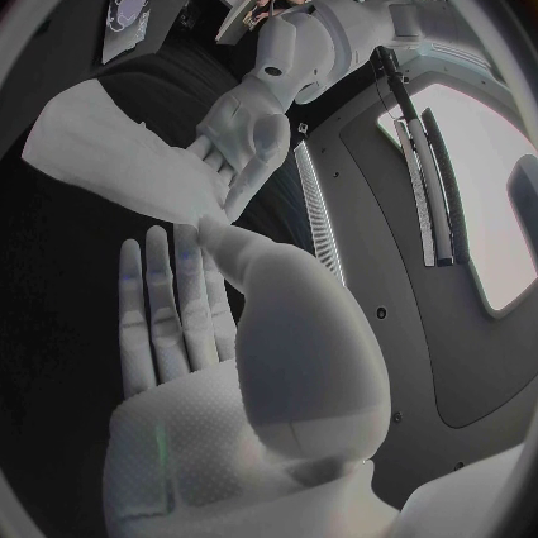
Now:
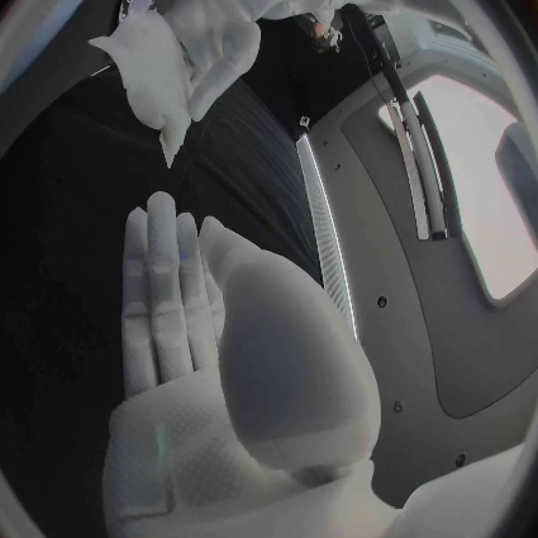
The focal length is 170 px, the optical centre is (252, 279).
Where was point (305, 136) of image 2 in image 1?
[303, 143]
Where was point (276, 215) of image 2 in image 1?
[275, 227]
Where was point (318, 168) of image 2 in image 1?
[316, 177]
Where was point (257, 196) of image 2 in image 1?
[256, 208]
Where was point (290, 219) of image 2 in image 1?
[289, 230]
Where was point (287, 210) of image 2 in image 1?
[286, 221]
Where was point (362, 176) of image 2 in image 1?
[361, 185]
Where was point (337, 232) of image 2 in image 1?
[336, 242]
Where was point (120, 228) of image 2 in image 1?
[114, 251]
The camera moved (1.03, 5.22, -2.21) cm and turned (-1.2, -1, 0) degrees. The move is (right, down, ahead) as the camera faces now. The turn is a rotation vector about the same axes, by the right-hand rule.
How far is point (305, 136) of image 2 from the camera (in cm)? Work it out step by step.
Same point in image 1: (303, 143)
Lens distortion: too large to triangulate
Estimated depth ≈ 246.5 cm
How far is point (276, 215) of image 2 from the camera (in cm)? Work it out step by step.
Same point in image 1: (275, 227)
Lens distortion: too large to triangulate
Estimated depth ≈ 124.3 cm
